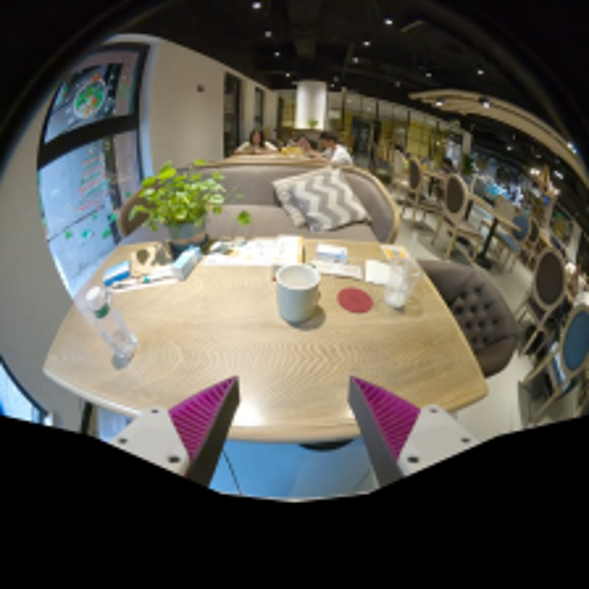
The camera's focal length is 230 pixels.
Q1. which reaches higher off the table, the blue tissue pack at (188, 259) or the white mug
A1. the white mug

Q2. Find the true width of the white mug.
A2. 3.1 inches

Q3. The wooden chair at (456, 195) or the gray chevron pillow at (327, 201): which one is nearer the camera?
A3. the gray chevron pillow

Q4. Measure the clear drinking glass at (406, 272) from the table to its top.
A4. 4.2 inches

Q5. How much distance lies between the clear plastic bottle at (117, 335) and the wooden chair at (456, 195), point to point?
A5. 107.4 inches

